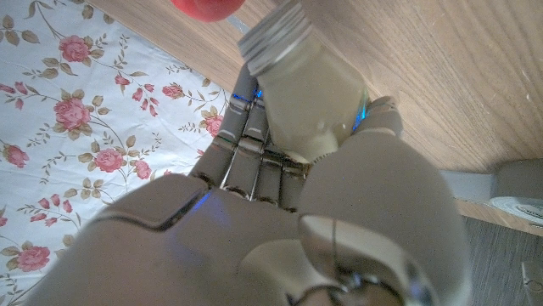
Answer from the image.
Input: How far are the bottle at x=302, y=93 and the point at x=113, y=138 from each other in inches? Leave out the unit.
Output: 18.0
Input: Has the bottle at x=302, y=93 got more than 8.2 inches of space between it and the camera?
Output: no
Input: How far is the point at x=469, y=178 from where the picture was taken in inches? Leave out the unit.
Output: 13.3
